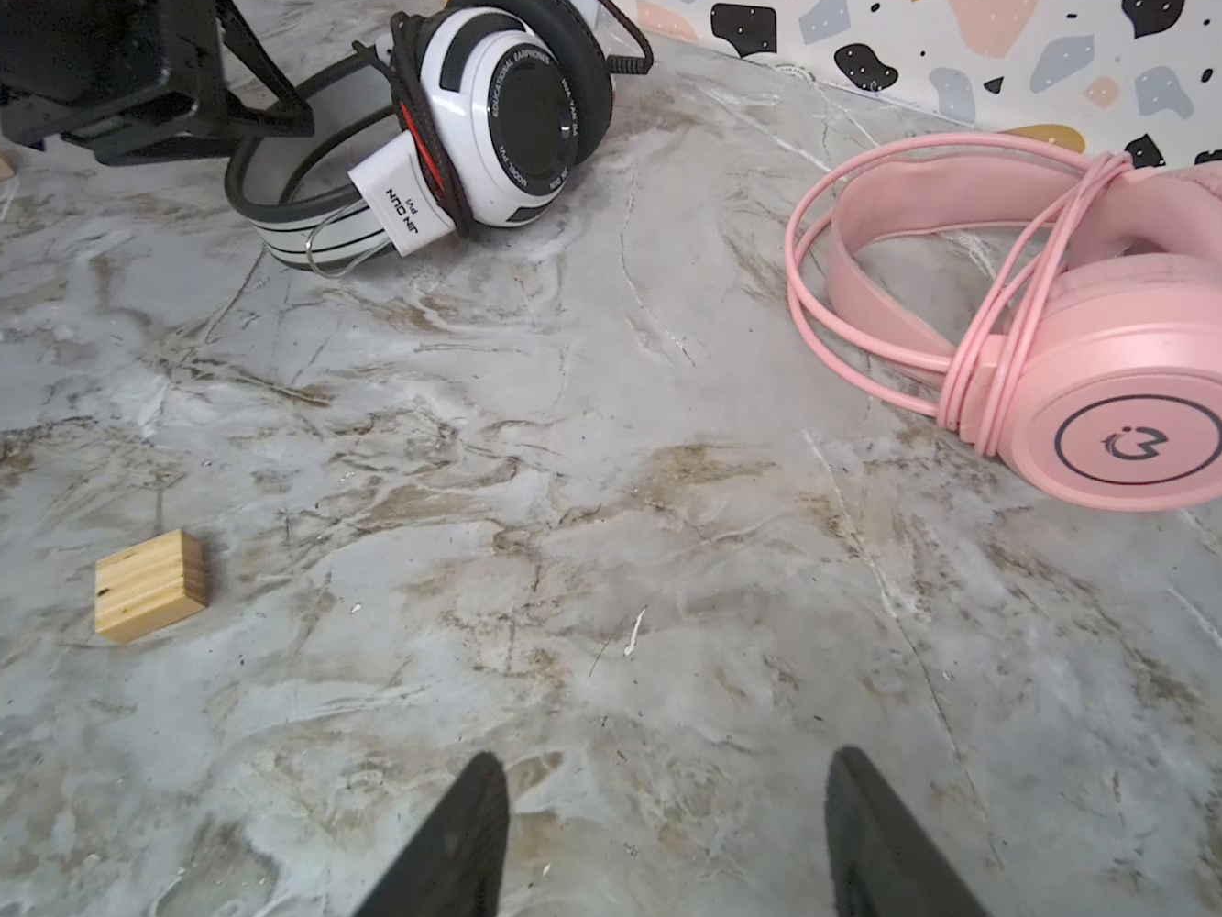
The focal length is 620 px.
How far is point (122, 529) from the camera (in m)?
0.260
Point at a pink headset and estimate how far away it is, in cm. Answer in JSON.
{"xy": [1143, 386], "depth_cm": 21.1}
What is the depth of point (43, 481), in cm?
27.1
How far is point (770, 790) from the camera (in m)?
0.214
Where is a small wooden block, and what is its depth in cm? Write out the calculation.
Position in the image: (153, 578)
Endpoints: (131, 547), (163, 626)
Size in the image = √((163 − 131)² + (626 − 547)²) = 85 px
Physical size ≈ 3.2 cm
Distance from the camera = focal length × physical size / size in the image = 620 × 3.2 / 85 = 23.3 cm
